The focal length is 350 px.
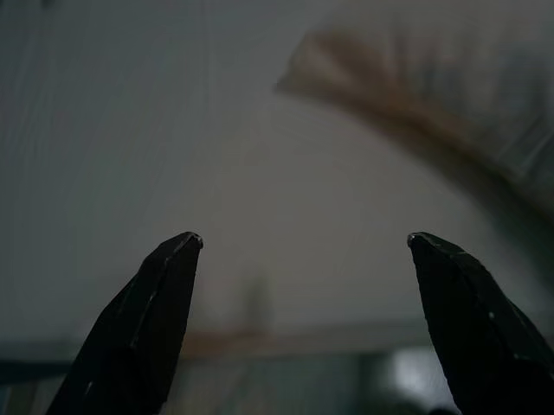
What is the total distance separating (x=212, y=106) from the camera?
41.1 centimetres

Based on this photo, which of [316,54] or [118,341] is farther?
[316,54]

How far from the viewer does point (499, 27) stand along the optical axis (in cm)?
21.1

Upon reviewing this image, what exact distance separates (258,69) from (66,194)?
267 mm

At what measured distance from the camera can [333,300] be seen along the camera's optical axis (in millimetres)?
297

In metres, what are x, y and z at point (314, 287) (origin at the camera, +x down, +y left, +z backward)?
(0.072, -0.031, -0.303)

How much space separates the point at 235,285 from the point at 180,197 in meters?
0.11

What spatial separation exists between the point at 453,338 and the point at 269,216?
259mm

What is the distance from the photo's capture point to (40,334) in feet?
1.12

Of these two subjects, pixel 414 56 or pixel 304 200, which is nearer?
pixel 414 56

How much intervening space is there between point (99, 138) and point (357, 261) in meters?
0.34

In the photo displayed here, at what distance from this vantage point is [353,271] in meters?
0.30

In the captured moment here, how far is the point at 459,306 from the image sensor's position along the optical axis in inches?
3.19

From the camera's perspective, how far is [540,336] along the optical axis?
6.8 cm

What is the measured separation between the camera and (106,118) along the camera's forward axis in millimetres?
443

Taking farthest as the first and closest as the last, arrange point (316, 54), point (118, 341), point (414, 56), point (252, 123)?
point (252, 123) > point (316, 54) > point (414, 56) > point (118, 341)

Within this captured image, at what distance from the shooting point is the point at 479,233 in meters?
0.28

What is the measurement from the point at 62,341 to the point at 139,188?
0.547 ft

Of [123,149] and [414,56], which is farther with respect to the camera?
[123,149]

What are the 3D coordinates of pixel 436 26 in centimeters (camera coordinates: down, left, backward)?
(-11.8, -10.4, -23.0)

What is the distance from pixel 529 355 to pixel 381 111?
0.24 metres

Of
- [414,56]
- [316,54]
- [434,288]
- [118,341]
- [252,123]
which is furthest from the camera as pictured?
[252,123]

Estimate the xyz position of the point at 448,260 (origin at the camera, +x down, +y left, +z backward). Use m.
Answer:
(0.014, -0.043, -0.088)
